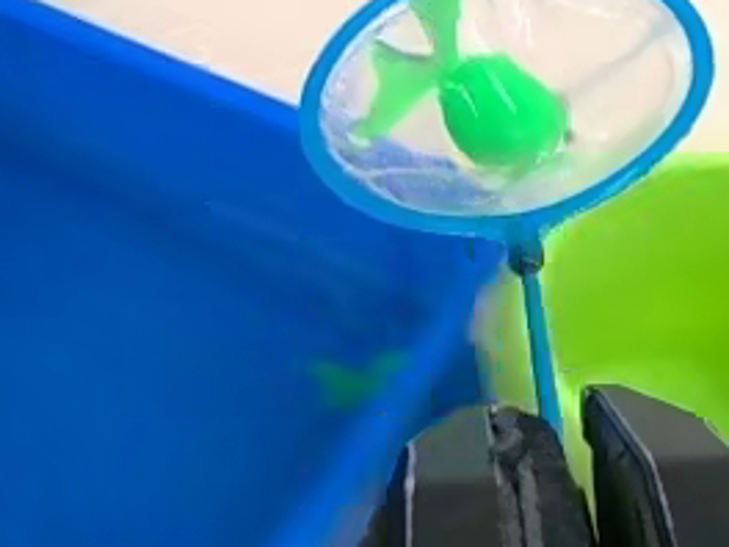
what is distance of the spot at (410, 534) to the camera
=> ~0.067 metres
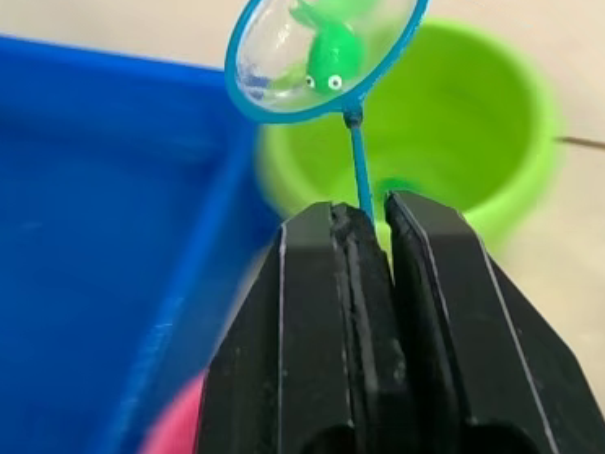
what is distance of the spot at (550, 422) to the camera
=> ~0.058 metres
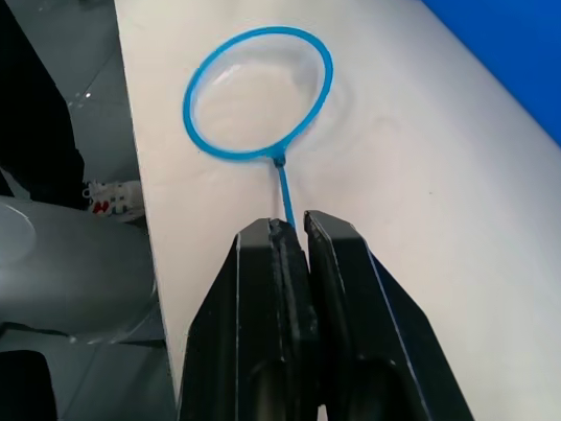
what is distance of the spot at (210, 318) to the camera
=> ~0.063 metres
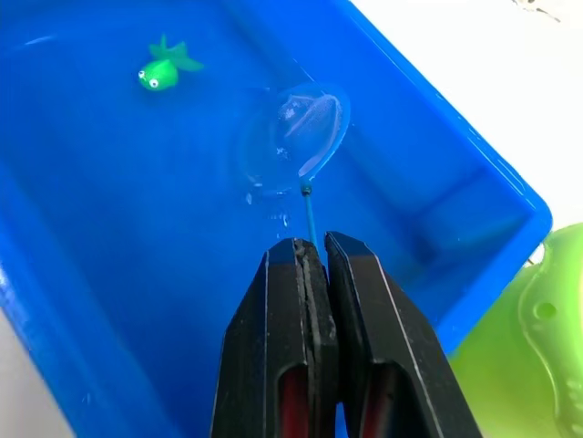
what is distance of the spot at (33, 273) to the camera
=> ~0.102 metres
